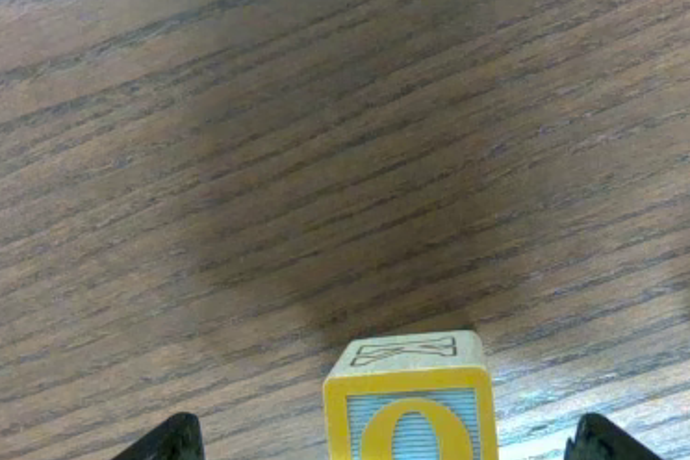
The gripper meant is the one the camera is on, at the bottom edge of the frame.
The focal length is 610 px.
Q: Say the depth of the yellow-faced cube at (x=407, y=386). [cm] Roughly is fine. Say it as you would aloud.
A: Ten centimetres
